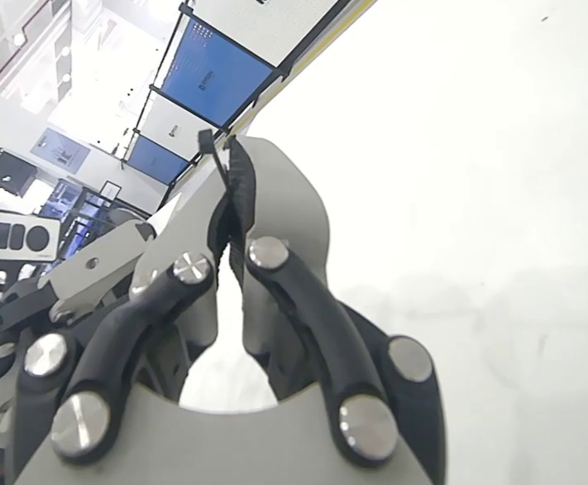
[INFO] depth to the spot at pixel (157, 116): 3.56 metres
[INFO] the spot at pixel (162, 171) camera range: 4.24 metres
[INFO] camera-to-spot at pixel (7, 169) distance: 3.49 metres
[INFO] distance camera to the spot at pixel (429, 179): 0.23 metres
[INFO] depth of the spot at pixel (5, 32): 3.76 metres
